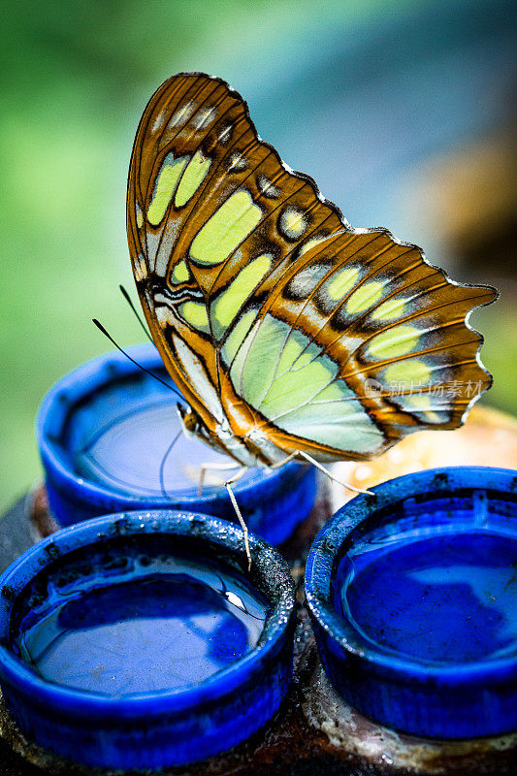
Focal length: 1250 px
Between the spot at (x=469, y=639) and the spot at (x=325, y=298), the one closer to the camera is the spot at (x=469, y=639).
From the lens, the blue bottle cap at (x=137, y=461) is about sixteen centimetres away.
The spot at (x=373, y=303) lies at roughly fourteen centimetres from the camera.
The camera sees the butterfly at (x=284, y=297) at a depth of fifteen centimetres.
